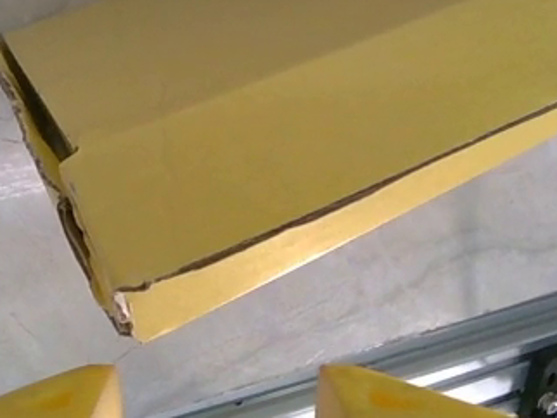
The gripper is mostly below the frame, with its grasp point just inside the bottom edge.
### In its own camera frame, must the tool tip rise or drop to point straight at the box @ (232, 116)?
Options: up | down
up

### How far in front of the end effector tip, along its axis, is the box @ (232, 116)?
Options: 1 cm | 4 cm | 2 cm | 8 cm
4 cm

